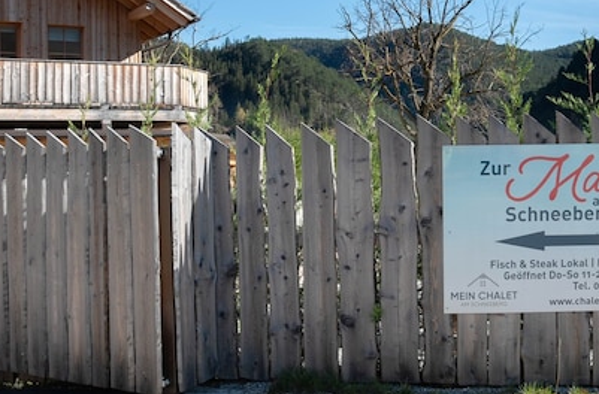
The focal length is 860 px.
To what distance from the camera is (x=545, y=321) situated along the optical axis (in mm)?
5477

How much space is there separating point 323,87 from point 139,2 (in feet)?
90.3

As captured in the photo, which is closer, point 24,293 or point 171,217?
point 171,217

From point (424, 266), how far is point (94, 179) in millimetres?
2246

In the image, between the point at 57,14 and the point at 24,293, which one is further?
the point at 57,14

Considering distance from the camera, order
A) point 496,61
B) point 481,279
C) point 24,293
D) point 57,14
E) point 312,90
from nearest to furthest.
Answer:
point 481,279, point 24,293, point 496,61, point 57,14, point 312,90

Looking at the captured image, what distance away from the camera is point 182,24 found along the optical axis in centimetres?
2286

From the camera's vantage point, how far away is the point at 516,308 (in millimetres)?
5471

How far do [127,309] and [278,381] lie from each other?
1081 mm

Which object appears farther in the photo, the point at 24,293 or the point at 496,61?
the point at 496,61

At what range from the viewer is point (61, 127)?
2170cm

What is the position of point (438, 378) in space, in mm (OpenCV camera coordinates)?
(896, 1160, 5585)

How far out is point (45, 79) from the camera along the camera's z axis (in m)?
19.9

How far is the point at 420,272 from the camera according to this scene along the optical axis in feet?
19.5

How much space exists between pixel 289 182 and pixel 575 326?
6.74 ft

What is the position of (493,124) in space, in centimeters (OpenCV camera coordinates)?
(124, -46, 541)

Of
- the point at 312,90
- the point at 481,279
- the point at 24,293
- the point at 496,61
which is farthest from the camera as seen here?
the point at 312,90

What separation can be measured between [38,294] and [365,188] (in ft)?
8.42

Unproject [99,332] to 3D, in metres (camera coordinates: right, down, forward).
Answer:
(-1.34, 0.90, 5.92)

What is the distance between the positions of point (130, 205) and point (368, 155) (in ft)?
5.09

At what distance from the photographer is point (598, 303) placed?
17.9 feet

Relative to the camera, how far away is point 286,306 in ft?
18.7

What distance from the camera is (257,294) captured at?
5.76m
